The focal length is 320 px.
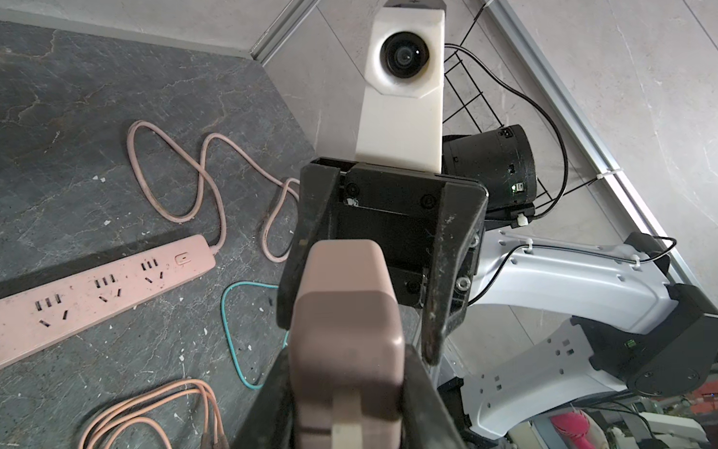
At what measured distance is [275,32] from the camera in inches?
28.99

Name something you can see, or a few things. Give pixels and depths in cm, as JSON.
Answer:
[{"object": "pink plug adapter", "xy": [346, 335], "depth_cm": 6.8}]

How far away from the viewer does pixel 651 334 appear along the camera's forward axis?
1.043ft

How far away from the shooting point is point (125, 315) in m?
0.329

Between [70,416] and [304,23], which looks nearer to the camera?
[70,416]

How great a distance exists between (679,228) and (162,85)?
37.09 inches

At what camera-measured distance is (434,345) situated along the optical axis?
0.138m

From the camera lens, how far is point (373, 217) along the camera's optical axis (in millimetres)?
179

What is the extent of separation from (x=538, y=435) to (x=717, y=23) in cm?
86.3

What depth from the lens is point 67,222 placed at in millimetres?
318

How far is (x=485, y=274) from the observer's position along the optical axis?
287mm

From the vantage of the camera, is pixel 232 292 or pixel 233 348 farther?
pixel 232 292

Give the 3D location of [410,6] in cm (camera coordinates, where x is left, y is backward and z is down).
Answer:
(-2.3, -13.5, -9.1)

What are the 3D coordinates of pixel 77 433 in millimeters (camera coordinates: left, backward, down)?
(228, -272, 157)

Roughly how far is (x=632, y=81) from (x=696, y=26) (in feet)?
0.349

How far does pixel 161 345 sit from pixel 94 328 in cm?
6.3

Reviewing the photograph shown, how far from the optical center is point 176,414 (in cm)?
33.3

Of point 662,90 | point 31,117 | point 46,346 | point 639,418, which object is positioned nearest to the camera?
point 46,346
